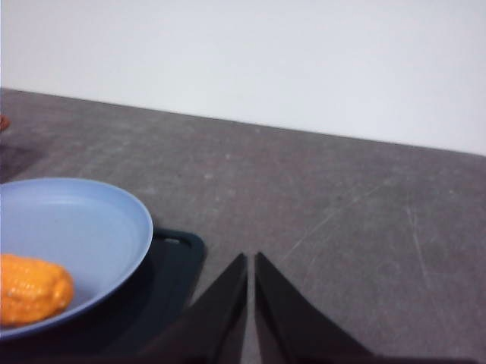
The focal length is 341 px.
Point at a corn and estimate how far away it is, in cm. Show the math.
Location: (30, 289)
Endpoints: (36, 258), (36, 321)
Apparent size = 321 − 258 = 63 px
Actual size ≈ 4.2 cm
Distance = focal length × actual size ÷ apparent size = 341 × 4.2 ÷ 63 = 22.7 cm
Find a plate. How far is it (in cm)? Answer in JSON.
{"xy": [83, 227], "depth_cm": 33.9}
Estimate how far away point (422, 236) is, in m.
0.403
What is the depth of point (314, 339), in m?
0.070
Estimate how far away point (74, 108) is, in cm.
67.4
